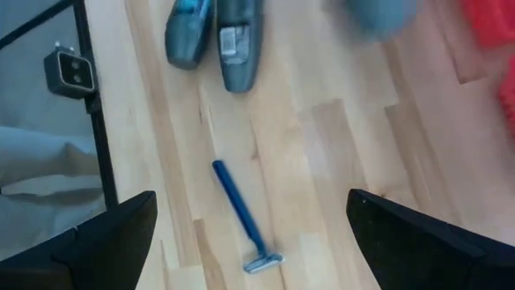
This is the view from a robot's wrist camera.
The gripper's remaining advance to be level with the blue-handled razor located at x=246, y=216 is 0.149 m.
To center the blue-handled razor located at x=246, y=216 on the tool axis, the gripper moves 0.004 m right and 0.098 m down.
